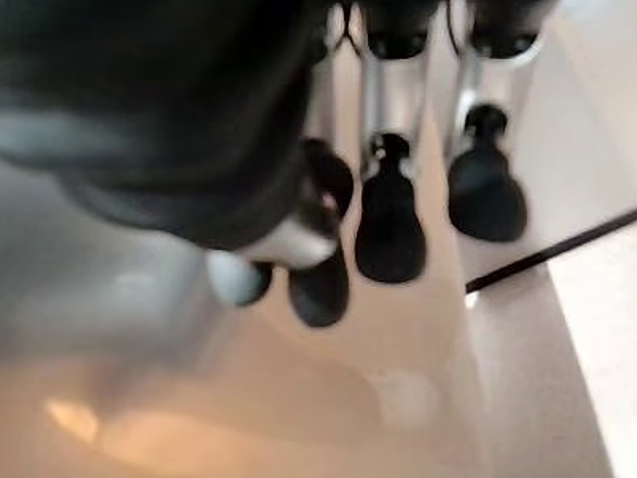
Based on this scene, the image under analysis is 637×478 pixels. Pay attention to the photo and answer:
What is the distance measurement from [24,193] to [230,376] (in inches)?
4.91

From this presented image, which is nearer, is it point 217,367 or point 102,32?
point 102,32

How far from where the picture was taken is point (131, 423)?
200mm

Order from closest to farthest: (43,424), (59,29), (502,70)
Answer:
(59,29), (502,70), (43,424)

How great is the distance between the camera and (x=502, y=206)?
0.121 m

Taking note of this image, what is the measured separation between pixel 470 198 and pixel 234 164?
0.071 metres

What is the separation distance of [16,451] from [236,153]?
0.586 feet

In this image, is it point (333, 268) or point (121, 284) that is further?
point (121, 284)

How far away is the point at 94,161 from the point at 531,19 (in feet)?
0.272

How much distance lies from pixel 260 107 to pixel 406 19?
0.199 feet

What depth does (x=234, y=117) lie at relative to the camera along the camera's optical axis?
64 mm

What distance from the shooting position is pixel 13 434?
0.185 metres

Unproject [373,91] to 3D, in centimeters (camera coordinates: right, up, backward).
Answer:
(1.4, 3.6, -13.0)

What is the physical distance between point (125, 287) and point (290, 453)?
105 mm

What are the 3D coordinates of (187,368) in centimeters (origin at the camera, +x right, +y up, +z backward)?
(-5.8, -5.8, -21.7)

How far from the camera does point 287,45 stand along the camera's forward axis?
64mm

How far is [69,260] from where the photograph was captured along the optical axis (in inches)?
8.80

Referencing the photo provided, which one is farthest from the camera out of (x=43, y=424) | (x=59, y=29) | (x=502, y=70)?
(x=43, y=424)

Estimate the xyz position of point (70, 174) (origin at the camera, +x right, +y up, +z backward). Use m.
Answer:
(-0.032, 0.008, -0.066)

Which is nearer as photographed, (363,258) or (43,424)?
(363,258)

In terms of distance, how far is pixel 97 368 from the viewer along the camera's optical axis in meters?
0.206

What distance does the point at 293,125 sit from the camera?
7.4 cm

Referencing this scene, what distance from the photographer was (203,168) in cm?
6.8
